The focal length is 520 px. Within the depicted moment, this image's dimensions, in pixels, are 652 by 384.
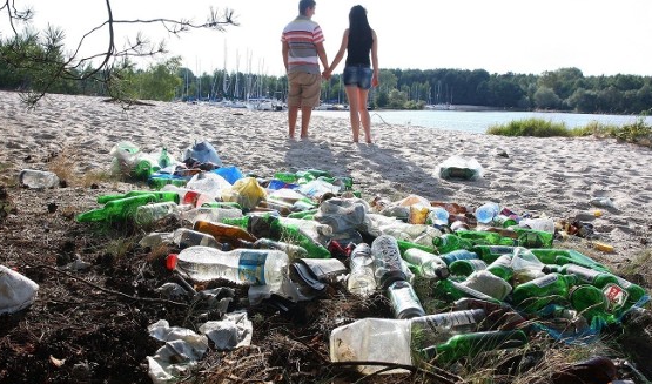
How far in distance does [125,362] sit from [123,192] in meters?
2.51

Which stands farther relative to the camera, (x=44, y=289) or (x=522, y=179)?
(x=522, y=179)

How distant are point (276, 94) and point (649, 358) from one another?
57856 mm

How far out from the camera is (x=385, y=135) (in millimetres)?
9663

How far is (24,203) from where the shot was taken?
3.27m

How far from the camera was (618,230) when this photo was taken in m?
4.07

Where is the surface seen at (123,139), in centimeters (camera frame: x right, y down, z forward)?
(-272, -71, 696)

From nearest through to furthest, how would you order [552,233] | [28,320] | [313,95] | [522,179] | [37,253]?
1. [28,320]
2. [37,253]
3. [552,233]
4. [522,179]
5. [313,95]

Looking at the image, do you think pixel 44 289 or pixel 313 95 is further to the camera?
pixel 313 95

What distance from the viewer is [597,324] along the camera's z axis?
2.09 meters

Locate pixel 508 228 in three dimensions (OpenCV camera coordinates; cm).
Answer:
(116, 23, 339)

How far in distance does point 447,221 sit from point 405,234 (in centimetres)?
57

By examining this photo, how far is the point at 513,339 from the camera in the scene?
183cm

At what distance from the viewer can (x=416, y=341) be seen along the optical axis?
1.80m

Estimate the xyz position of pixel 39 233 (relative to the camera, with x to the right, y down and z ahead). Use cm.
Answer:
(-150, 22, 270)

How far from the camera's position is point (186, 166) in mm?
4896

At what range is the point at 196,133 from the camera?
8273mm

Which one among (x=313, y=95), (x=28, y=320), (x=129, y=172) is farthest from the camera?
(x=313, y=95)

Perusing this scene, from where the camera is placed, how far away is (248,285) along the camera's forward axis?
2.23m

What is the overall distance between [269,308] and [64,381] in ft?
2.59

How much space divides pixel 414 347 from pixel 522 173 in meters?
4.98

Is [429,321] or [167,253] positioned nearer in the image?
[429,321]

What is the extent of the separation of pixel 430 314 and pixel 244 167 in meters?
3.88
